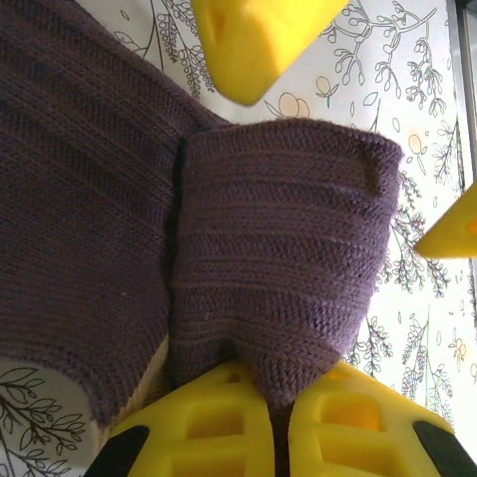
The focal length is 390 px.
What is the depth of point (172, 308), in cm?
8.8
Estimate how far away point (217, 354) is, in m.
0.081
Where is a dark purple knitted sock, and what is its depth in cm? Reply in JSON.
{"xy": [290, 200], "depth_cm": 7.4}
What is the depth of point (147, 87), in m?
0.097
